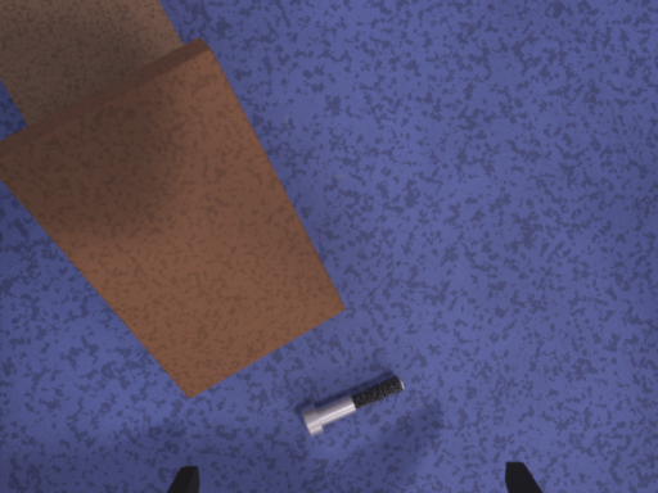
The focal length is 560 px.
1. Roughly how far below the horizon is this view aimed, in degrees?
84
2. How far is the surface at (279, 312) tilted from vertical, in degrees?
60
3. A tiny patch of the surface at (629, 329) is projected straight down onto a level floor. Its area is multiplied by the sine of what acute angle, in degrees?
90
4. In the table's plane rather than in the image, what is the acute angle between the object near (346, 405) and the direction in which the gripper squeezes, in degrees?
20
